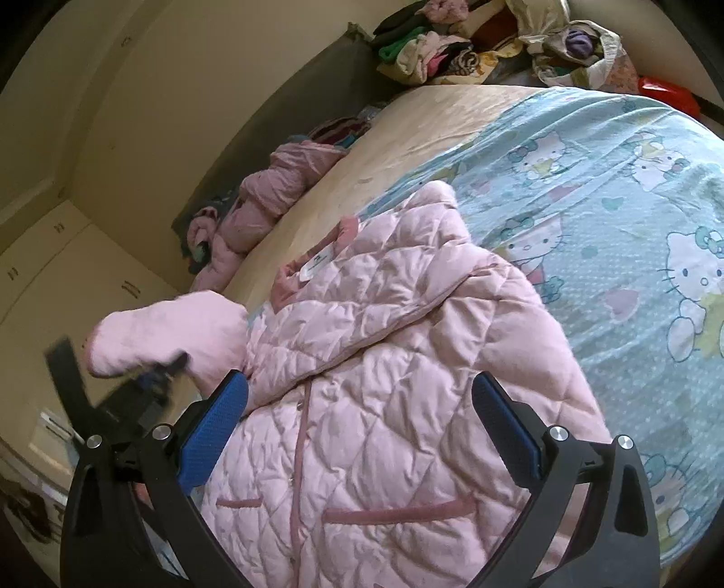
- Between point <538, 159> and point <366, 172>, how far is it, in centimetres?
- approx 58.7 cm
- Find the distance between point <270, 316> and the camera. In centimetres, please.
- I'd estimate 53.0 cm.
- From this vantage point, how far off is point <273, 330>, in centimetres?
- The camera is 43.6 cm from point <273, 330>.
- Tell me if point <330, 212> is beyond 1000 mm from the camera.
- Nope
